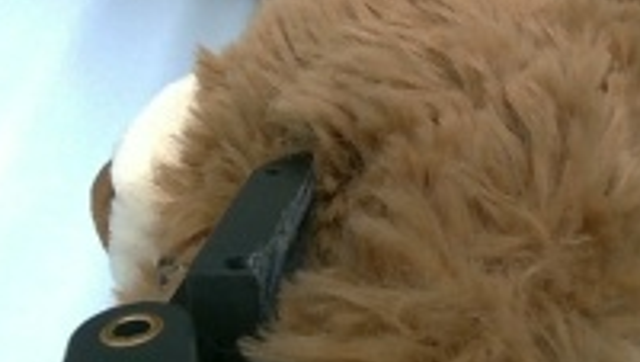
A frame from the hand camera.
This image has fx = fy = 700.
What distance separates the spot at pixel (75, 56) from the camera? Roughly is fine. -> 26 centimeters
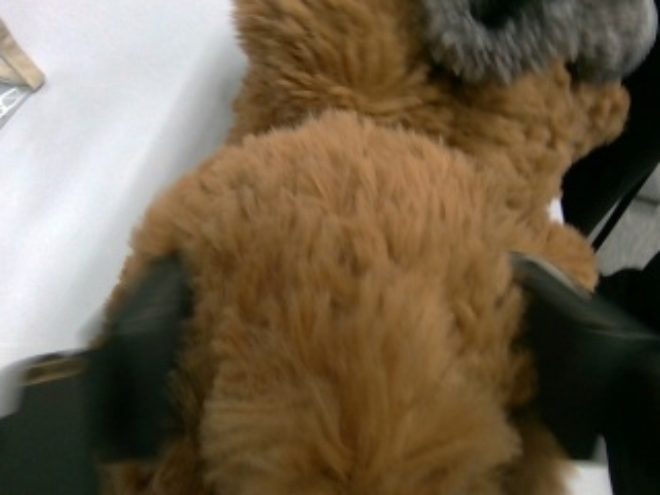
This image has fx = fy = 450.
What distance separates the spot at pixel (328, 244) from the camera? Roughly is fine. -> 8 centimeters
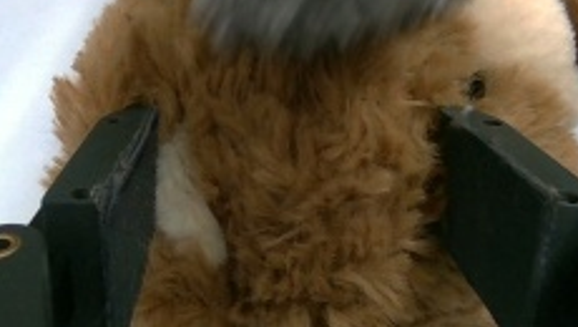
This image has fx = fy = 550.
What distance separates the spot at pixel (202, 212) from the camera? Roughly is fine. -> 9 centimeters
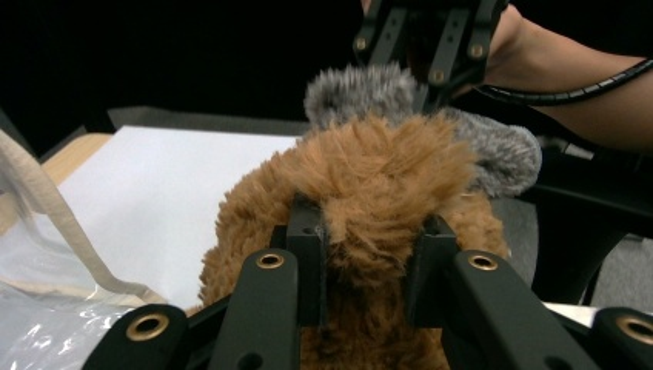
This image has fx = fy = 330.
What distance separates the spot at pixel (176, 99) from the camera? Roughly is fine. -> 139 centimeters
